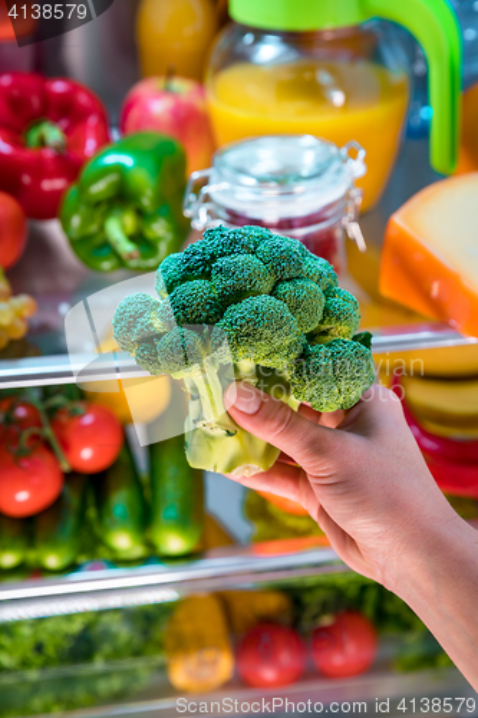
farther object (the green bell pepper seen at column 128, row 204 | the glass jar seen at column 283, row 191): the green bell pepper
viewer distance to the yellow bell pepper seen at column 198, row 645: 80.3 cm
range to the green cucumber seen at column 175, row 500: 72.9 cm
the red apple camera distance: 75.9 cm
measured depth of the broccoli seen at column 246, row 335: 48.8 cm
the green cucumber seen at column 175, row 500 / the red apple seen at column 171, row 115 distance: 28.3 cm
the surface at column 40, row 208 distance from lens: 74.9 cm
